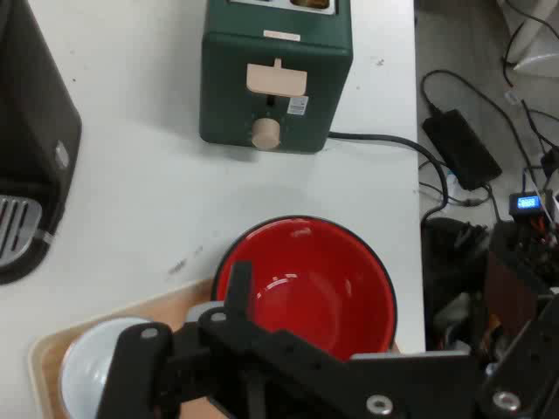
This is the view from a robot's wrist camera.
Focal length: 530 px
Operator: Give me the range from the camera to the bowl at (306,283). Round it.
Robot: about 51 centimeters
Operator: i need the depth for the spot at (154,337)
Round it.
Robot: about 13 centimeters
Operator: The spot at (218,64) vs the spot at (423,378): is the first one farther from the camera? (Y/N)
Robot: Y
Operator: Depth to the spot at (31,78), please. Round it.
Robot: about 41 centimeters
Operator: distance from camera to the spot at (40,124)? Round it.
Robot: about 43 centimeters
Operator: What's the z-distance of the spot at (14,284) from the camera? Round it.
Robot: about 47 centimeters
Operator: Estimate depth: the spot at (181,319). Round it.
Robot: about 48 centimeters
